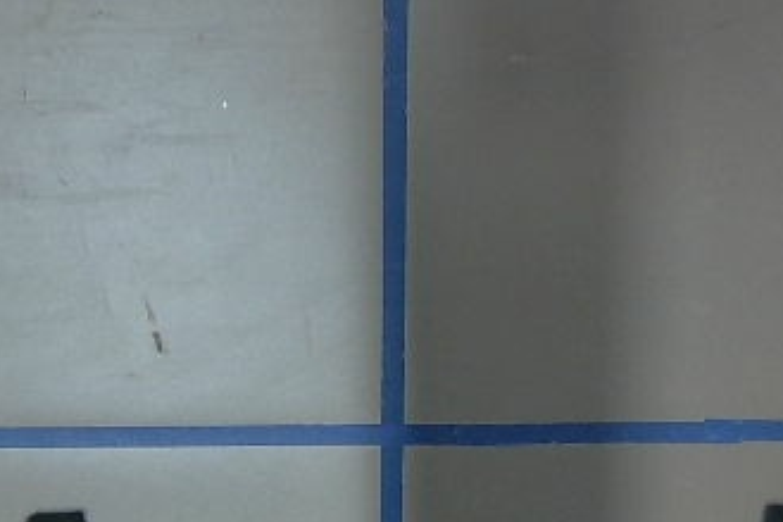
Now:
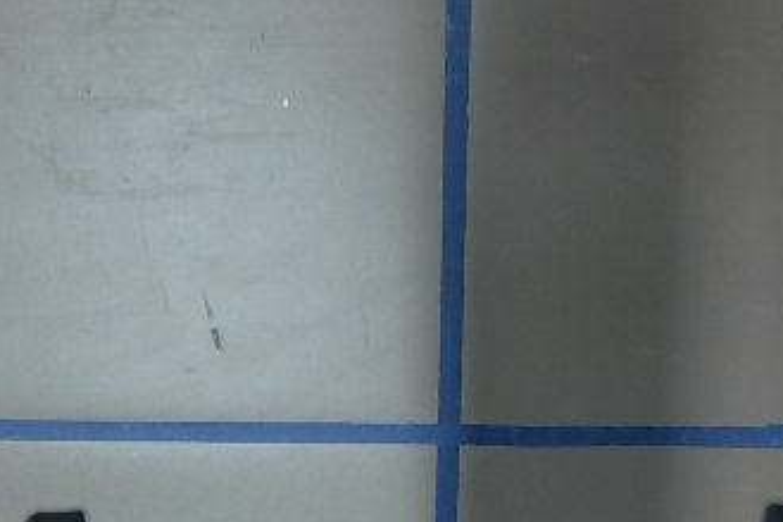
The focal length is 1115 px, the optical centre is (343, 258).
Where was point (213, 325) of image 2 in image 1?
[154, 329]
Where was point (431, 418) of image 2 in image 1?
[375, 418]
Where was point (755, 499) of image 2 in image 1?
[694, 493]
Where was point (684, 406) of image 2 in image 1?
[623, 403]
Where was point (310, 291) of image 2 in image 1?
[252, 294]
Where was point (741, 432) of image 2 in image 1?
[679, 428]
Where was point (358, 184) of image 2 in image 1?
[298, 186]
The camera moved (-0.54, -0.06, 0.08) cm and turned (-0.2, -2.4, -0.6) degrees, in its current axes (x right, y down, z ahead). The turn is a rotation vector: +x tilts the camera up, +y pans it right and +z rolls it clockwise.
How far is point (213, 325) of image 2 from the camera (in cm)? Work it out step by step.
Match in image 1: (154, 329)
Lens distortion: small
Without the rotation = (154, 329) rotated by (0.2, 2.4, 0.6) degrees = (201, 323)
Parallax in x = 201 - 213 = -12 px
Pixels from centre = 201 - 343 = -142 px
Depth = (focal length * move right - pixels from centre * move ahead) / parallax = (1115 * (-0.54) - (-142) * 0.08) / (-12) = (-602.1 - (-11.36)) / (-12) = -590.74 / (-12) = 49.2 cm
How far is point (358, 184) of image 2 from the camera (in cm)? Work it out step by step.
Match in image 1: (298, 186)
Lens distortion: small
Without the rotation = (298, 186) rotated by (0.2, 2.4, 0.6) degrees = (345, 182)
Parallax in x = 345 - 358 = -13 px
Pixels from centre = 345 - 343 = 2 px
Depth = (focal length * move right - pixels from centre * move ahead) / parallax = (1115 * (-0.54) - 2 * 0.08) / (-13) = (-602.1 - 0.16) / (-13) = -602.26 / (-13) = 46.3 cm
